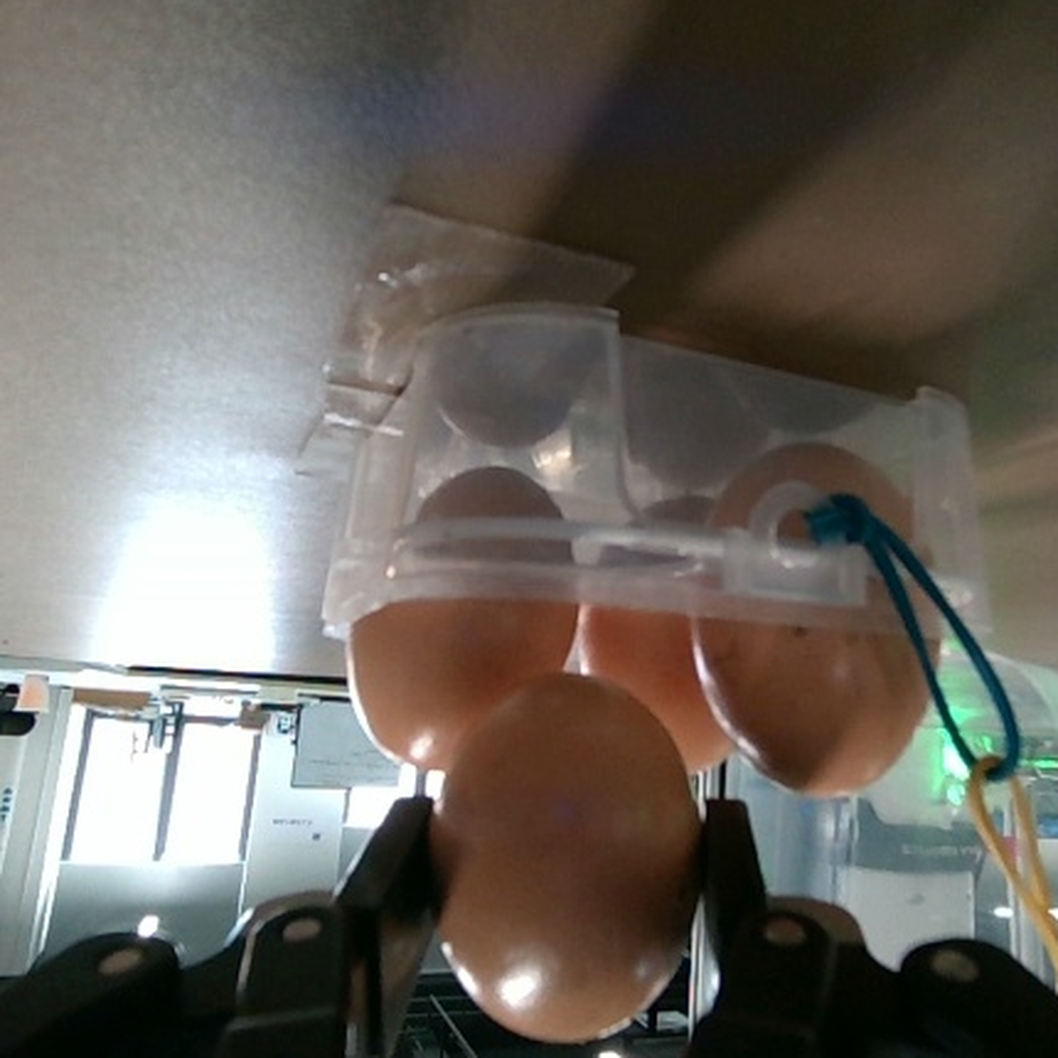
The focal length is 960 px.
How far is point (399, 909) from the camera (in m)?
0.13
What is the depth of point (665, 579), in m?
0.12
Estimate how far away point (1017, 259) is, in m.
0.11
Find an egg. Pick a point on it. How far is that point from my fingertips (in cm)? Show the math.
Where the fingertips would meet: pixel (573, 850), depth: about 16.4 cm
Egg: pixel (567, 825), depth: about 13.6 cm
Ahead = object depth - fingertip depth = 13.6 - 16.4 = -2.8 cm
Right of the fingertips: about 0.1 cm
Down from the fingertips: about -1.4 cm
Distance = sqrt(ahead^2 + right^2 + down^2) = sqrt((-2.8)^2 + 0.1^2 + (-1.4)^2) = 3.1 cm
